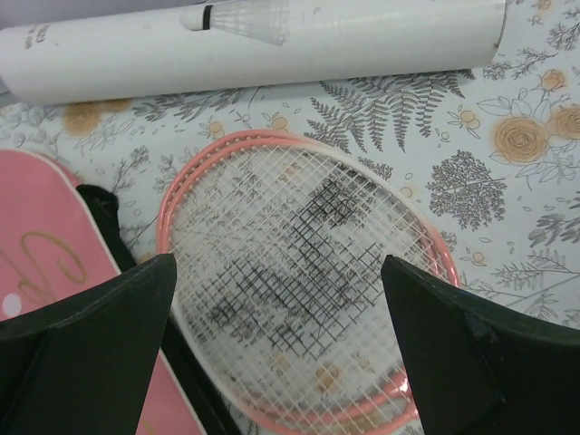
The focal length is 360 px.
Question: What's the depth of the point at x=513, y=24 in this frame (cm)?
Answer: Estimated at 29.5 cm.

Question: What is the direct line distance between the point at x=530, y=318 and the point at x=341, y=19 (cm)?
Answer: It's about 23.3 cm.

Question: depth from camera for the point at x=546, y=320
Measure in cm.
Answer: Depth: 25.2 cm.

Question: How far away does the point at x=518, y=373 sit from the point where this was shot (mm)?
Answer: It's 66 mm away.

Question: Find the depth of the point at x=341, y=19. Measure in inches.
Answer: I'd estimate 9.8 in.

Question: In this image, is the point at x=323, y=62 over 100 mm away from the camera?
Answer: yep

